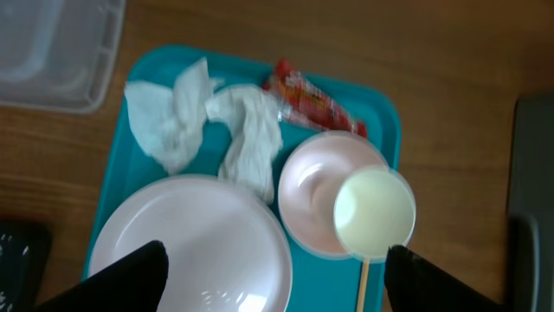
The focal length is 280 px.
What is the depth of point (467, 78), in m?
0.372
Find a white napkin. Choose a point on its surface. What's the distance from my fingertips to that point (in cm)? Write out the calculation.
Where the fingertips would meet: at (275, 256), depth ~ 9.5 cm
White napkin: at (243, 107), depth ~ 25.6 cm
Forward = object depth - fingertip depth = 25.6 - 9.5 = 16.1 cm
Right of the fingertips ~ -3.1 cm
Down from the fingertips ~ -7.9 cm
Straight-line distance = sqrt(forward**2 + right**2 + down**2) = sqrt(16.1**2 + (-3.1)**2 + (-7.9)**2) = 18.2 cm
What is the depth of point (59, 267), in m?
0.271
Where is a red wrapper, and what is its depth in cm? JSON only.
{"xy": [312, 111], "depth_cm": 30.0}
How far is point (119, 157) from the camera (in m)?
0.279
